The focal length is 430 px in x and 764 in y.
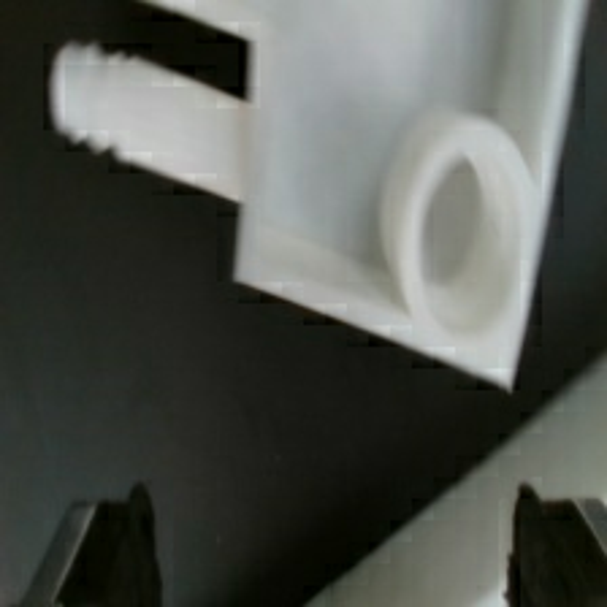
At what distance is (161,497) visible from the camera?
14.2 centimetres

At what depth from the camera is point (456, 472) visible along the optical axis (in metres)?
0.145

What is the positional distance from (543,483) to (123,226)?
5.32 inches

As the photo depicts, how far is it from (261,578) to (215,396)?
1.62 inches

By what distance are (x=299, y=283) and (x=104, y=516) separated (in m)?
0.049

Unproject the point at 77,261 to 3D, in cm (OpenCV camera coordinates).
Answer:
(-6.8, -0.6, 12.8)

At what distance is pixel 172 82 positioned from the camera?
10.4 centimetres

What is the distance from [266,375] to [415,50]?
0.070 metres

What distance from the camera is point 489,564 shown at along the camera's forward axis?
0.421 feet

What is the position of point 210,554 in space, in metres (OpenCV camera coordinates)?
(-0.033, 0.049, 0.146)

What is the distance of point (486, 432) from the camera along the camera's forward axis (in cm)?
14.3

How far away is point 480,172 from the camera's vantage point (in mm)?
116

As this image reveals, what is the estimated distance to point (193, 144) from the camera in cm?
10.4

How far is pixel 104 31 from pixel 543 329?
0.140 metres

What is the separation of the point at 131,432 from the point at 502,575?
0.379 ft

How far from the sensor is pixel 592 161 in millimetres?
129

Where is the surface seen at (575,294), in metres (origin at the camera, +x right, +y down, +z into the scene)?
(0.085, -0.001, 0.136)

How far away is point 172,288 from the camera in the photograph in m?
0.130
